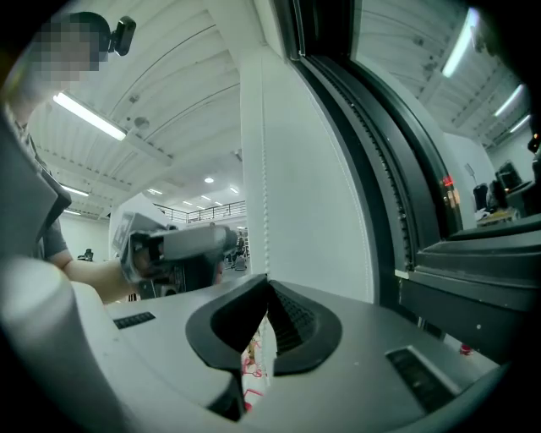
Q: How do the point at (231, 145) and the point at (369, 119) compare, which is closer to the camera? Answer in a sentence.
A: The point at (369, 119) is nearer.
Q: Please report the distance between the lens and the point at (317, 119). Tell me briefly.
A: Maybe 28.1 centimeters.
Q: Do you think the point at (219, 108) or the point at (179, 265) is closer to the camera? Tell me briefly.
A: Looks like the point at (179, 265).
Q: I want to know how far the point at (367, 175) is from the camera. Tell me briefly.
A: Depth: 20.7 centimeters.
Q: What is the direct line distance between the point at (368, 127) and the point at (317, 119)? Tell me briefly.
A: Approximately 14.7 centimeters.
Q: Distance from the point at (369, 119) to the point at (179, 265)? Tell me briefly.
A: Looks like 41.1 centimeters.
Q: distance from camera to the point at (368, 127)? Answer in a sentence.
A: The depth is 17.9 centimeters.
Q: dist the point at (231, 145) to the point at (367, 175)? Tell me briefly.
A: roughly 197.5 centimeters
